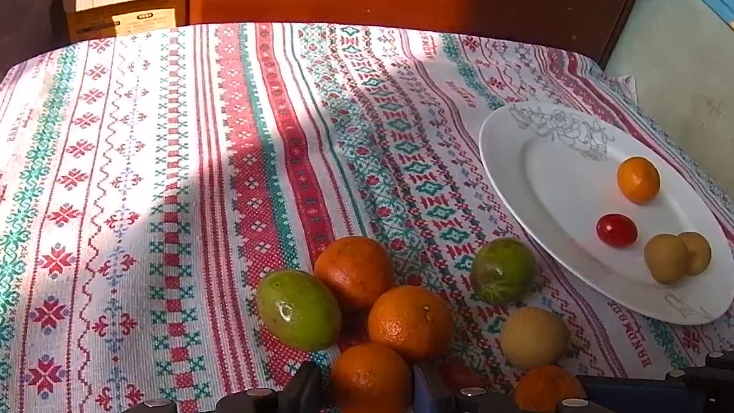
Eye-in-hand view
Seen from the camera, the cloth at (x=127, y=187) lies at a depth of 8 inches.
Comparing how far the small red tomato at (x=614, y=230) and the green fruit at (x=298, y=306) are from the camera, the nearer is the green fruit.
